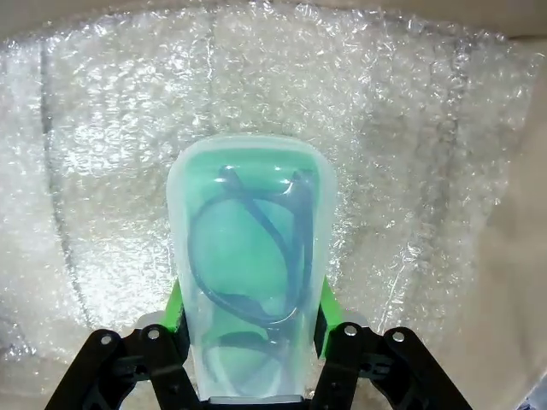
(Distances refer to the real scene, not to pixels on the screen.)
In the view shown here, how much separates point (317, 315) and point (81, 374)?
9.1 centimetres

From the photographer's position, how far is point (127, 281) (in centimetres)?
15.9

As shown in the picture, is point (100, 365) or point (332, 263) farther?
point (332, 263)

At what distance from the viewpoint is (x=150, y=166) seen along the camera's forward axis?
0.441 feet

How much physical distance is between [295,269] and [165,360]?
56 mm

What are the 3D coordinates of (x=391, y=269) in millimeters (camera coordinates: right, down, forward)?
(63, 31, 155)

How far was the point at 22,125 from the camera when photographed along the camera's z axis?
120 millimetres

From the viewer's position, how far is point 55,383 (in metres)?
0.173

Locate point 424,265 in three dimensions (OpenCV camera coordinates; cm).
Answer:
(7.9, 2.8, 14.8)

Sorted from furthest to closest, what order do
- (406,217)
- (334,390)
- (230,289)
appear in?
(406,217) > (230,289) > (334,390)

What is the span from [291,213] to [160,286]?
0.318 ft

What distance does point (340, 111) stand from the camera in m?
0.127

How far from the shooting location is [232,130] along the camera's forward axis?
0.129 metres

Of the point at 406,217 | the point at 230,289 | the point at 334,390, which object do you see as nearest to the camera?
the point at 334,390

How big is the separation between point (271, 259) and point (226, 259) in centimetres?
1.6

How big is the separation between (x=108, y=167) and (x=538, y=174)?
0.677 ft

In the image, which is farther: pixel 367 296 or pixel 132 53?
pixel 367 296

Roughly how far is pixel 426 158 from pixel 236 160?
0.293 feet

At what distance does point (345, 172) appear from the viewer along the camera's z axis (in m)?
0.137

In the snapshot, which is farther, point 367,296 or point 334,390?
point 367,296

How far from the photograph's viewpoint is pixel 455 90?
0.384 ft

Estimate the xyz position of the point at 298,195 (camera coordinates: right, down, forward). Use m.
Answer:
(0.008, -0.005, 0.105)

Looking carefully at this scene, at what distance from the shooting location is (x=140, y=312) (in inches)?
6.61
